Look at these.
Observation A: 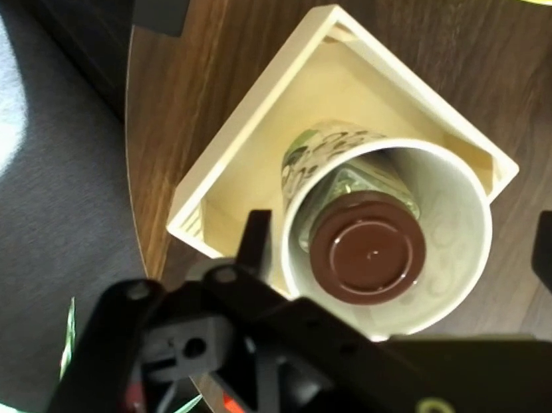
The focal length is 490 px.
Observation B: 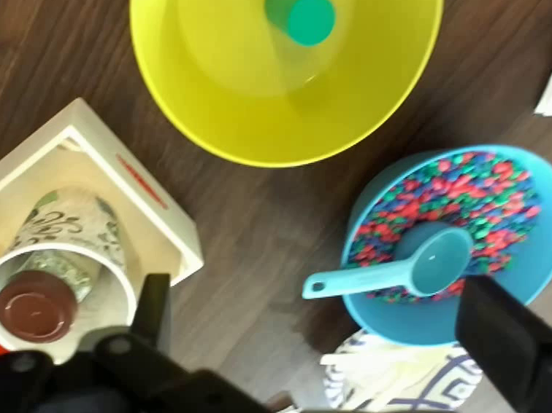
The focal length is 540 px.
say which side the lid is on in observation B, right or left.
left
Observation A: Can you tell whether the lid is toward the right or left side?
right
